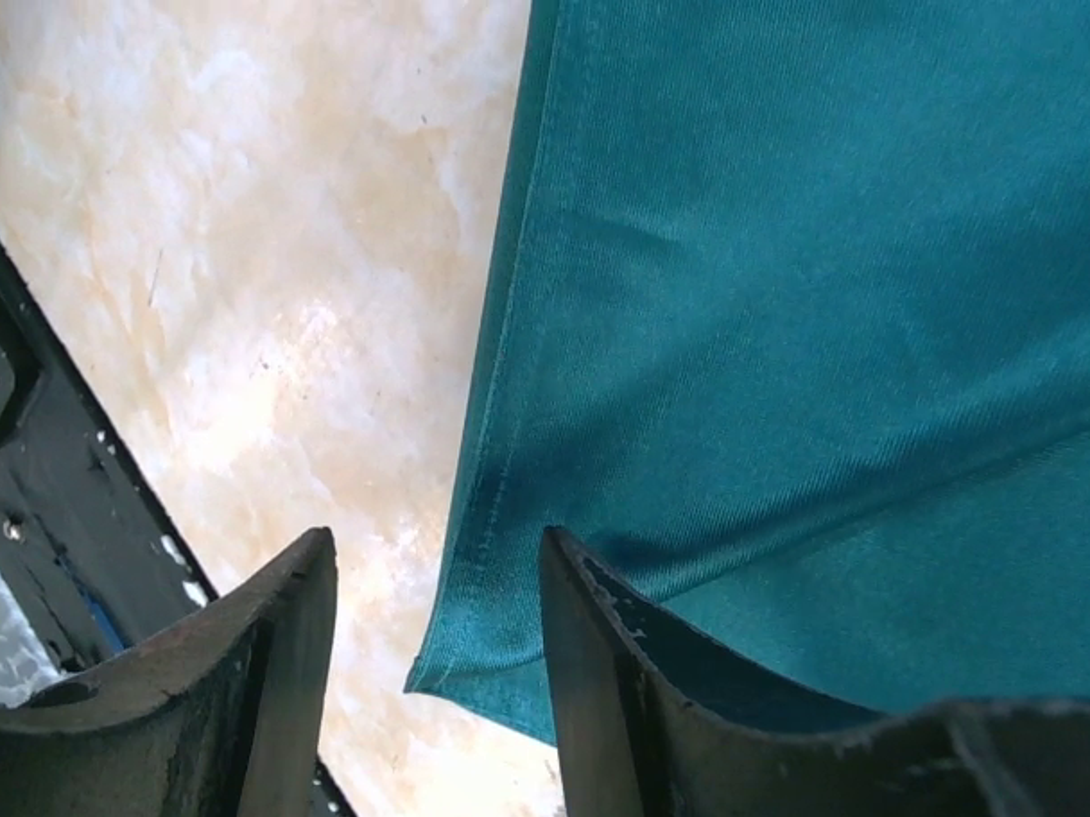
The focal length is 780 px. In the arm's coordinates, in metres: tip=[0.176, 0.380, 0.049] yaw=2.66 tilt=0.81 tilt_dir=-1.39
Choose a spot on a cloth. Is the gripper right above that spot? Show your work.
Cloth: pixel (845, 368)
Spot straight below the gripper: (509, 499)
Error right in the picture: about 0.064 m
Error up in the picture: about 0.036 m
Picture right, in the arm's axes = (cos(yaw), sin(yaw)) = (cos(2.66), sin(2.66)) = (-0.886, 0.463)
Picture up, in the arm's axes = (-sin(yaw), cos(yaw)) = (-0.463, -0.886)
Move = error right * picture right + error up * picture up = 0.064 * (-0.886, 0.463) + 0.036 * (-0.463, -0.886) = (-0.073, -0.002) m
Target = tip + move = (0.176, 0.380) + (-0.073, -0.002) = (0.103, 0.378) m
Length of the move = sqrt((-0.073)^2 + (-0.002)^2) = 0.073 m
Lined up (within 0.02 m)? 0.073 >= 0.02, so no
